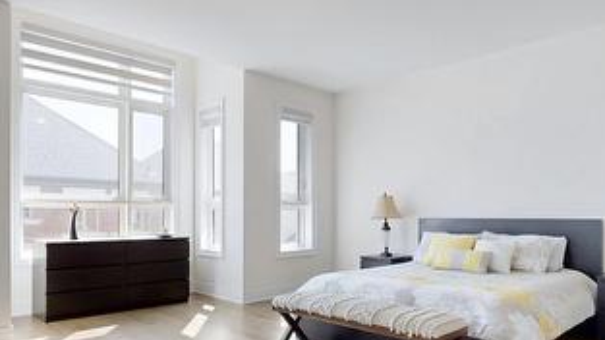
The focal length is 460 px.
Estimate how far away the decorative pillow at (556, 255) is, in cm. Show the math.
Opposite edges: (554, 235), (557, 271)
True size ≈ 32.1 cm
Size in pixels = √((557 - 554)² + (271 - 235)²) = 36 px
Distance from the camera = focal length · true size / size in pixels = 460 · 32.1 / 36 = 410.2 cm
